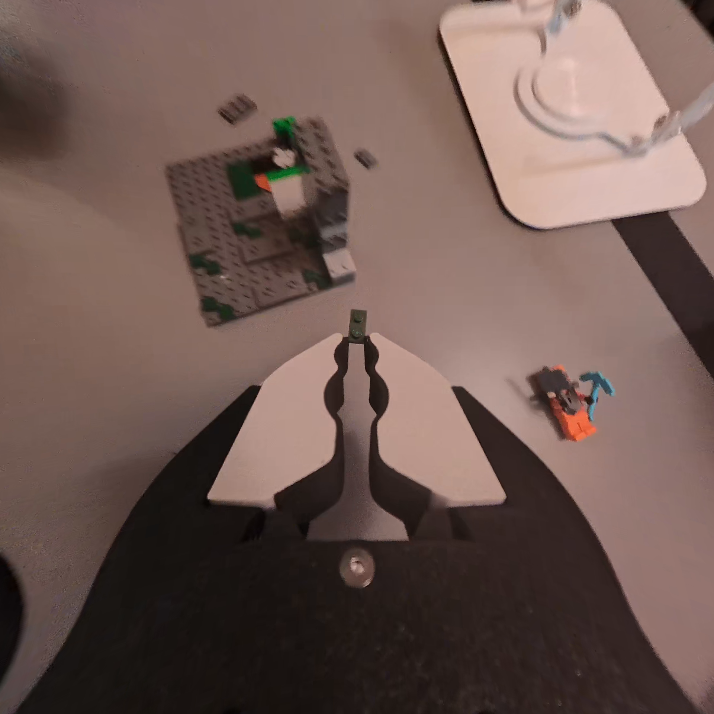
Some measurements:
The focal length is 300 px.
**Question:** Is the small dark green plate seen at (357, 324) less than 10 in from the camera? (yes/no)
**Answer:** yes

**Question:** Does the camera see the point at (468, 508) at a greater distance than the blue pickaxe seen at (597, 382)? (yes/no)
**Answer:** no

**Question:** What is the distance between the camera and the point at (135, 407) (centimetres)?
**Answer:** The camera is 17.8 cm from the point at (135, 407).

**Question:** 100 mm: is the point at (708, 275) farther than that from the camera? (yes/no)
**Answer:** yes

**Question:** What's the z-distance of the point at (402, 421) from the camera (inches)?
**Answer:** Estimated at 3.3 in.

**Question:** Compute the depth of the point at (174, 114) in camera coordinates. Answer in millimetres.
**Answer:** Estimated at 231 mm.

